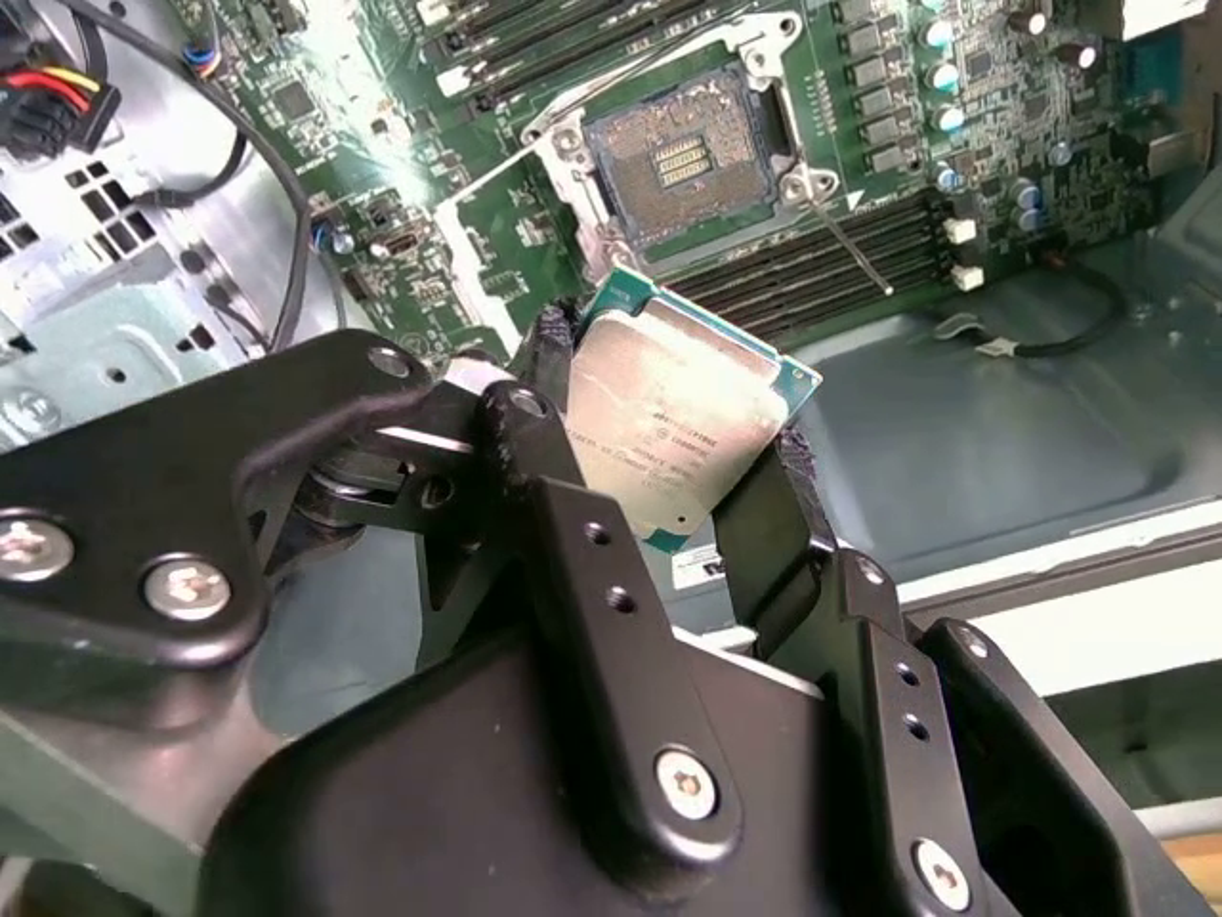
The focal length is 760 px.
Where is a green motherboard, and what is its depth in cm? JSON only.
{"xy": [799, 161], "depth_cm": 27.4}
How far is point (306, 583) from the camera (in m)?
0.335
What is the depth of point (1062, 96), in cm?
26.3
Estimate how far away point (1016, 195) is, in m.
0.277
